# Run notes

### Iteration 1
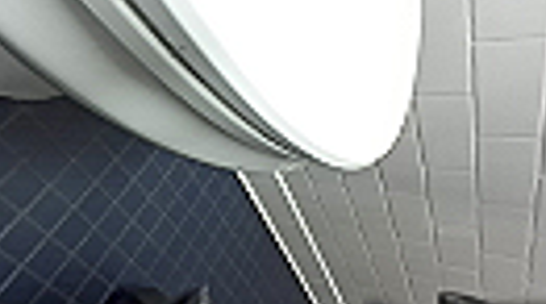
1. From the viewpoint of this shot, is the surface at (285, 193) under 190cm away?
yes
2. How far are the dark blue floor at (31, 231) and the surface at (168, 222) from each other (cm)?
approx. 26.4cm
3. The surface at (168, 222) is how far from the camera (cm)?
approx. 73.2cm

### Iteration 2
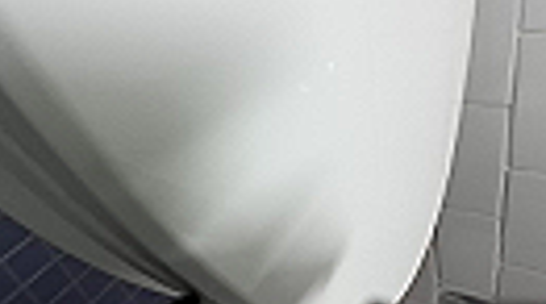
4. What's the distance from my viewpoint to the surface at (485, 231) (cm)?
approx. 49.4cm
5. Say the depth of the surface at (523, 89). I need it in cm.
approx. 38.2cm
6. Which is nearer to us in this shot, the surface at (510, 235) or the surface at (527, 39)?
the surface at (527, 39)
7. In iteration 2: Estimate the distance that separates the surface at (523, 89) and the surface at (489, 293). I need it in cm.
approx. 32.0cm
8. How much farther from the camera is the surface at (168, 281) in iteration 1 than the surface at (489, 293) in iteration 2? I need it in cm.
18.7cm

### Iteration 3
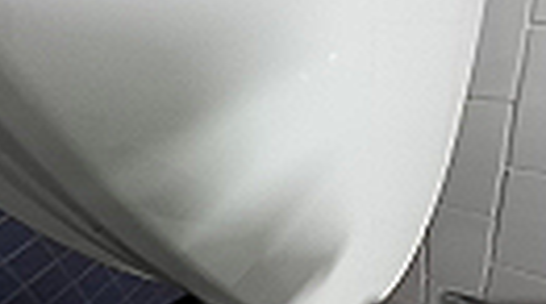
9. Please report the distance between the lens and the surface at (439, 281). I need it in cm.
approx. 57.4cm
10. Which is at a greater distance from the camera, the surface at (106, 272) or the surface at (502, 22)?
the surface at (106, 272)
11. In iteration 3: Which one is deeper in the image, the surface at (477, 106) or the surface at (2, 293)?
the surface at (2, 293)
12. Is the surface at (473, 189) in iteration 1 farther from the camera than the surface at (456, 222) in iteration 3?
yes
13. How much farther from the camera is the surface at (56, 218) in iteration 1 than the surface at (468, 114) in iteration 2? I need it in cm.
11.1cm
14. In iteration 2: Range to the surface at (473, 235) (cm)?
approx. 50.9cm
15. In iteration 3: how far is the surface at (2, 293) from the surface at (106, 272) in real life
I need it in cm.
approx. 15.5cm
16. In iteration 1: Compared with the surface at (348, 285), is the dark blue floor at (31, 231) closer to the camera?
yes
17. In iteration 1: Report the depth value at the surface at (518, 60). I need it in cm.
approx. 46.3cm
